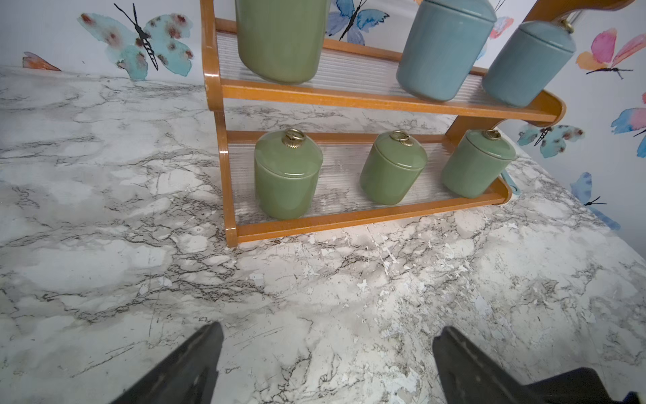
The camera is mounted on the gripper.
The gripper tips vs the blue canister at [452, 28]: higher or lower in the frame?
Lower
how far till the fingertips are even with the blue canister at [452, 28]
19 cm
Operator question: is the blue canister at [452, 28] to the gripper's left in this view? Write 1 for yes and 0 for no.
0
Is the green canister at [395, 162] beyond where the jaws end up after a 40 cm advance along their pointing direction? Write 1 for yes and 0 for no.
0
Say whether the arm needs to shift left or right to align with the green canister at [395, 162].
Right
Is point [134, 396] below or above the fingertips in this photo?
Below
